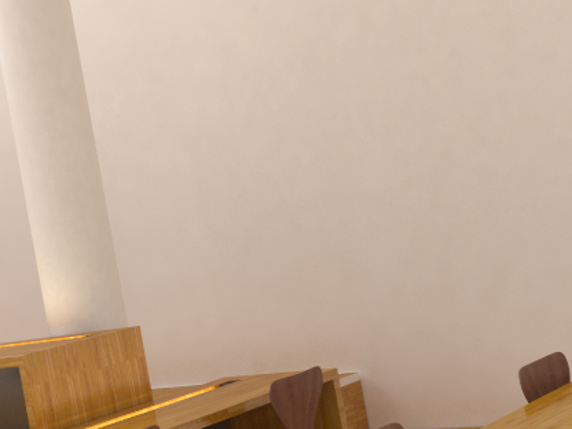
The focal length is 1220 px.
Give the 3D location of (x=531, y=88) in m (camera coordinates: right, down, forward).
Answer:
(1.34, -0.69, 6.65)

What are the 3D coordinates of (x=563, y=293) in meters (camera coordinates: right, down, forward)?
(1.52, 0.43, 6.66)

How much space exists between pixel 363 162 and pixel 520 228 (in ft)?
3.58

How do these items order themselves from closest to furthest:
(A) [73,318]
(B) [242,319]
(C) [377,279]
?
(A) [73,318] → (C) [377,279] → (B) [242,319]

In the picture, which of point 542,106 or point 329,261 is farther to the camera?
point 329,261

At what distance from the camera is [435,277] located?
7.14 m

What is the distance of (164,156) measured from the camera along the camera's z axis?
27.4ft

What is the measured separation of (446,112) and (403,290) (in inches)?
43.6

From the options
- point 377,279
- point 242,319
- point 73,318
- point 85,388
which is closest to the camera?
point 85,388

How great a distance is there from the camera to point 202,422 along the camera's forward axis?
5279 mm

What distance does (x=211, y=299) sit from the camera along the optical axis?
8223mm

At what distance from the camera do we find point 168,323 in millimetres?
8482

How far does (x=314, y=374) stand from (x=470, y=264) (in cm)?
179

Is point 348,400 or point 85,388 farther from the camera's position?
point 348,400

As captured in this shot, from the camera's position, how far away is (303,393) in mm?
5449

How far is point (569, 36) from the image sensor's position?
649cm

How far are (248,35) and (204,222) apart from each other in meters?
1.30

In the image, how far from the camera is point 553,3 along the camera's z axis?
652cm

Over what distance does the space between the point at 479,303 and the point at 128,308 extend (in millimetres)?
2823

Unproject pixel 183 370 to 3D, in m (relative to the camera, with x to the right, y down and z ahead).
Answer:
(-0.71, 1.08, 8.44)

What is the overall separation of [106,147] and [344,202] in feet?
6.76

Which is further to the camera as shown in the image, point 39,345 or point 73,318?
point 73,318

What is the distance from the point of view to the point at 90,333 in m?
6.26
